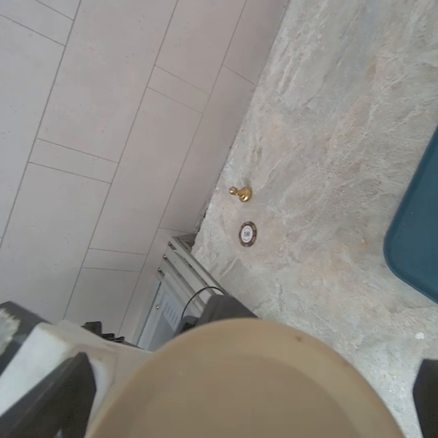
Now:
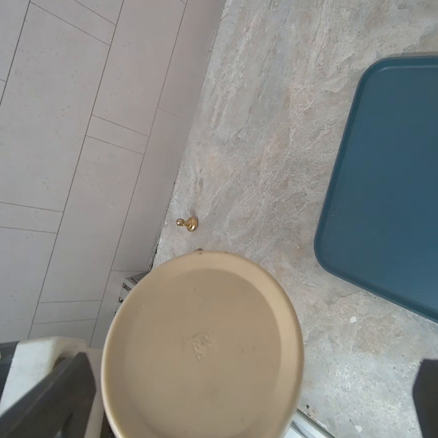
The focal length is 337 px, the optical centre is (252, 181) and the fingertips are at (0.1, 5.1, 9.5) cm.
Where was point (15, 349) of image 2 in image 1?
[33, 330]
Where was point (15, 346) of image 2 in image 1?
[35, 325]
